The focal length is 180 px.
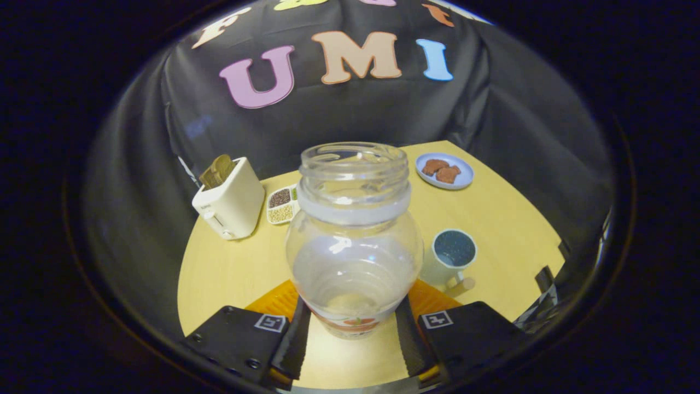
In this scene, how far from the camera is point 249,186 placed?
43.3 centimetres

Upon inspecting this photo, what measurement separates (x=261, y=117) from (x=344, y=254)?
0.720 m

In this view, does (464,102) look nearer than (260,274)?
No

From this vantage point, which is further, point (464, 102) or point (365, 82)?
point (464, 102)

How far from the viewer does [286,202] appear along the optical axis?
0.477 meters

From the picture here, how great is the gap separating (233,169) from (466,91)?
1.084 metres

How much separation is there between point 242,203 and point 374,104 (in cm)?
63.1

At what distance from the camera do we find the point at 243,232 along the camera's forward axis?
1.280 feet

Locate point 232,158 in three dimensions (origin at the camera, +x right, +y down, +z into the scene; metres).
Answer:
(-0.526, -0.228, 0.624)

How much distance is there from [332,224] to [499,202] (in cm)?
55.8

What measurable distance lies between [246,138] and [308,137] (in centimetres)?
26.3

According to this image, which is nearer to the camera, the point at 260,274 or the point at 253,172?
the point at 260,274

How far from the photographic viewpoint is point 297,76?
1.528ft

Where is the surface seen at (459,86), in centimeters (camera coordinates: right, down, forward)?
(52.4, -67.5, 57.6)

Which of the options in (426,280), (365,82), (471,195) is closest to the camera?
(426,280)

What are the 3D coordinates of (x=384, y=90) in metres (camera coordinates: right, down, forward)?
(0.122, -0.528, 0.579)

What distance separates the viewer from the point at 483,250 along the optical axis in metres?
0.310

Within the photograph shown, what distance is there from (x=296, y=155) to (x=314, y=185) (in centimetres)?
72.2

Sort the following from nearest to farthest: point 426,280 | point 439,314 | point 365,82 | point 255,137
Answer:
point 439,314 < point 426,280 < point 365,82 < point 255,137

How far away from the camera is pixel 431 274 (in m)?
0.263

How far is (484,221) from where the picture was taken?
0.369m

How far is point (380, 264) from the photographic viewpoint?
73mm

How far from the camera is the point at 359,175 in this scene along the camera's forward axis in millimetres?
62
